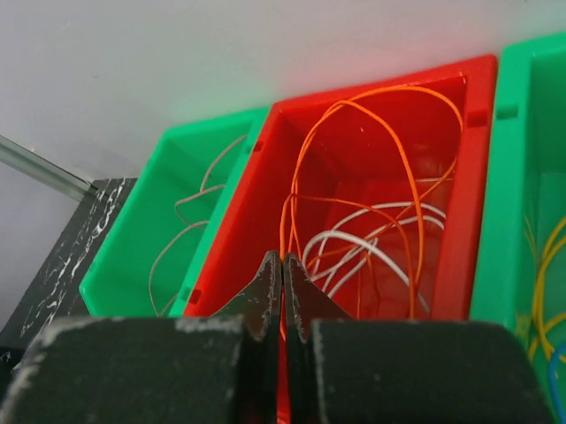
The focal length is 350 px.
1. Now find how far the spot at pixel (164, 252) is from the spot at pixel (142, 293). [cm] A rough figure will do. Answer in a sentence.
The spot at pixel (164, 252) lies at a distance from the spot at pixel (142, 293) of about 4cm.
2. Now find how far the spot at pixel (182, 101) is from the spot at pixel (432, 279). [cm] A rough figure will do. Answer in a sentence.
The spot at pixel (182, 101) lies at a distance from the spot at pixel (432, 279) of about 21cm.
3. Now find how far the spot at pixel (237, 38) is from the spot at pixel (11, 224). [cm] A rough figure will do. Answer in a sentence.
The spot at pixel (237, 38) lies at a distance from the spot at pixel (11, 224) of about 54cm.
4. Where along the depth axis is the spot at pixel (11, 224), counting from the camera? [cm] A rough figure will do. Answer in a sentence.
From the viewpoint of this photo, the spot at pixel (11, 224) is 53cm away.
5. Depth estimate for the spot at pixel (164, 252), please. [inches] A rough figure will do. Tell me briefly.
The depth of the spot at pixel (164, 252) is 11in.
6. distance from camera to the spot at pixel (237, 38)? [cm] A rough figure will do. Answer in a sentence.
Seen from the camera, the spot at pixel (237, 38) lies at a depth of 18cm.
